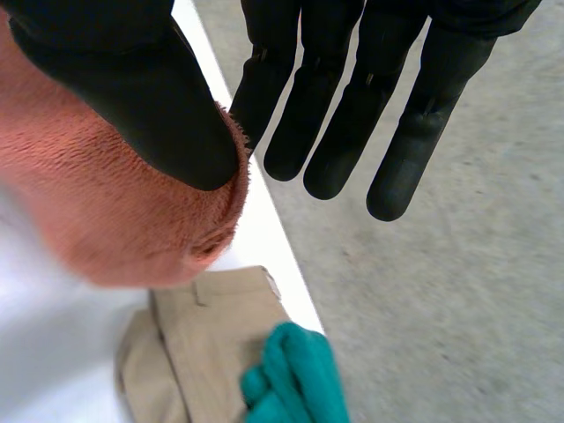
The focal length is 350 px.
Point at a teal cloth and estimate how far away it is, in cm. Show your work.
Pixel: (296, 374)
Edges: (245, 372), (338, 372)
Apparent size = 338 - 245 = 93 px
Physical size ≈ 8.8 cm
Distance from the camera = focal length × physical size / apparent size = 350 × 8.8 / 93 = 33.1 cm
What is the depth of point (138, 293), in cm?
39.2
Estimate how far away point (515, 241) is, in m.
0.55
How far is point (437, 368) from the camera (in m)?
0.63
